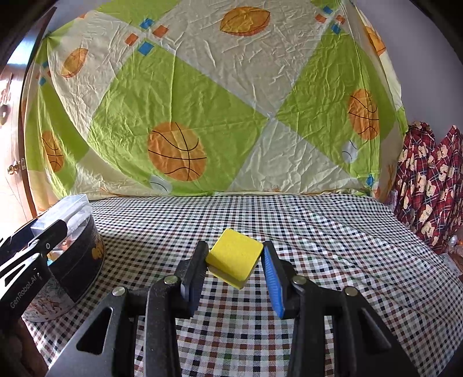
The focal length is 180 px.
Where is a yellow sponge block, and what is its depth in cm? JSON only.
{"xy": [232, 259], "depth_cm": 10.5}
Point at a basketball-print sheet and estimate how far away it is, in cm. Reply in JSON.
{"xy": [167, 97], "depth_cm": 36.2}
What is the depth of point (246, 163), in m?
0.443
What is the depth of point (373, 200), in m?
0.406
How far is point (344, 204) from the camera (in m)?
0.396
